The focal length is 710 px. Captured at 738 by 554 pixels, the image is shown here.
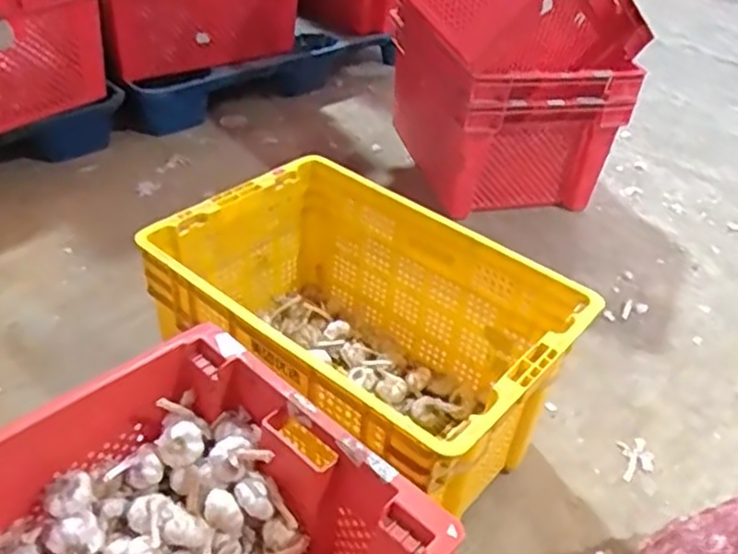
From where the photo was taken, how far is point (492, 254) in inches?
44.11

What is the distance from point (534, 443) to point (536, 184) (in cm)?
78.9

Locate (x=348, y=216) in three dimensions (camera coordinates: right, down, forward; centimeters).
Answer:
(-3.8, -11.1, 129.7)

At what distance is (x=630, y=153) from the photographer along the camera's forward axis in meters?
2.195

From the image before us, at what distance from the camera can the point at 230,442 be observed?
0.844 metres

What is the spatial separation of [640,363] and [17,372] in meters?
1.175

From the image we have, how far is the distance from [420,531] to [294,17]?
70.72 inches

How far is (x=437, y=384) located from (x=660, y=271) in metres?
0.748

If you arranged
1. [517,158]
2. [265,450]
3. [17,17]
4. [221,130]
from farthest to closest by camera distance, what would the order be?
[221,130]
[517,158]
[17,17]
[265,450]

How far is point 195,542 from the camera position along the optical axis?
80.0cm

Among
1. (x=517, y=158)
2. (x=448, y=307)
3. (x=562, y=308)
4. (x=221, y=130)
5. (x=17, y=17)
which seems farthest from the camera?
(x=221, y=130)

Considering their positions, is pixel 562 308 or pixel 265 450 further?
pixel 562 308

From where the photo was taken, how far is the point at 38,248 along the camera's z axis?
1533 millimetres

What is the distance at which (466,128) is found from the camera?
161.0cm

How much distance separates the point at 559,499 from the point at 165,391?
0.659 metres

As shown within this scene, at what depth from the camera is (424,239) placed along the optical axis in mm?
1203

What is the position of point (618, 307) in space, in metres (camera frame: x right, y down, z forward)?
(0.552, 0.066, 1.562)

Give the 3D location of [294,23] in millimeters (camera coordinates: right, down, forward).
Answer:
(-230, -783, 2185)

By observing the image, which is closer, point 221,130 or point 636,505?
point 636,505

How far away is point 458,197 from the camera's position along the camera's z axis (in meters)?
1.763

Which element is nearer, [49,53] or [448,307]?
[448,307]

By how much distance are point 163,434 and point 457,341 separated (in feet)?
1.933

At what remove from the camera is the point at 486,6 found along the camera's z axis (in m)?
1.461
